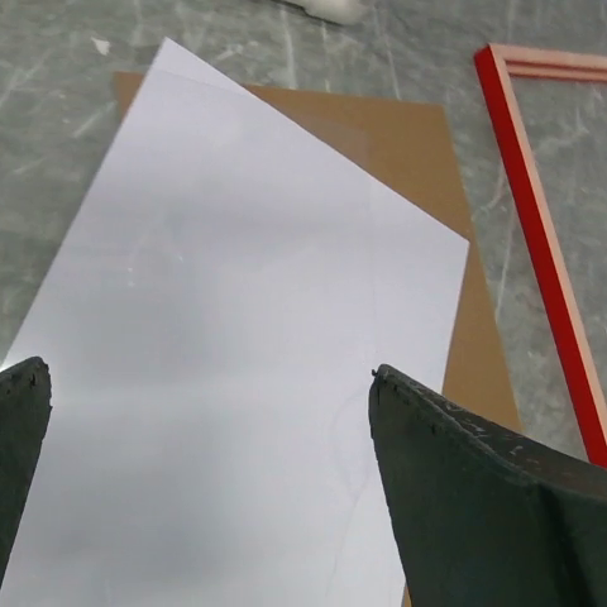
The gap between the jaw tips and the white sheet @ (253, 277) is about 22.3 centimetres.
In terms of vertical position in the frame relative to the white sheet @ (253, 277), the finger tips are further down.
